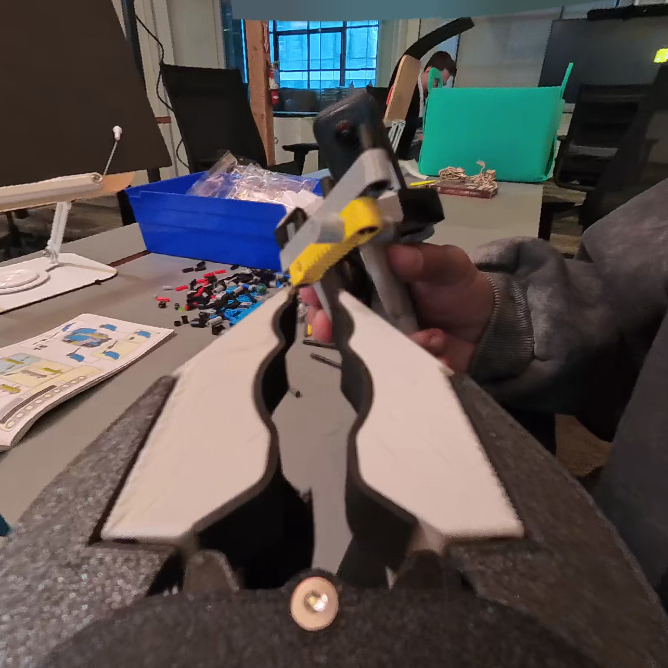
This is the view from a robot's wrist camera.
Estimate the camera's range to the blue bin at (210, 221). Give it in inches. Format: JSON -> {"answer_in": 23.9}
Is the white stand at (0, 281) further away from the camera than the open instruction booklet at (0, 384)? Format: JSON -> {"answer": true}
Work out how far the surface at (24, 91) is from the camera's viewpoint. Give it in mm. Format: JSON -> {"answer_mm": 469}
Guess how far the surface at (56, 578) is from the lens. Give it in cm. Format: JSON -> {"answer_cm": 5.6}
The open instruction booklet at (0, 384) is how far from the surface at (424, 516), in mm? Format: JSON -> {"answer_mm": 400}
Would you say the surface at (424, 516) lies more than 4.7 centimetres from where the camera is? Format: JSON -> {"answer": true}
